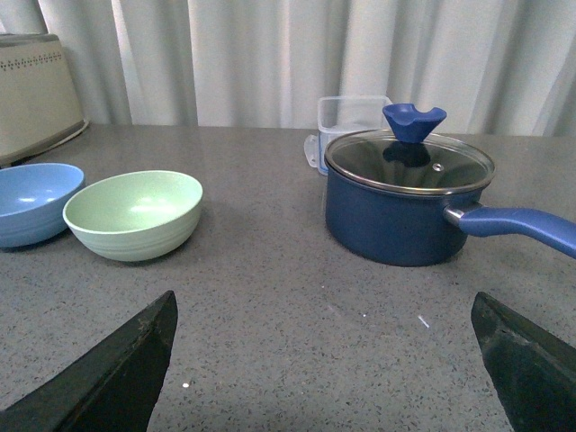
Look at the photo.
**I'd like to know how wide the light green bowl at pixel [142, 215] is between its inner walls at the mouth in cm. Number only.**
13

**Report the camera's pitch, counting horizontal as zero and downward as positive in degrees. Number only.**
30

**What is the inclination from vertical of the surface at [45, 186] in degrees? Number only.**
26

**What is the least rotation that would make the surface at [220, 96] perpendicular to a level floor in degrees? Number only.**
5

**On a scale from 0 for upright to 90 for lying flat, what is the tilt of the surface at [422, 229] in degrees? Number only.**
5

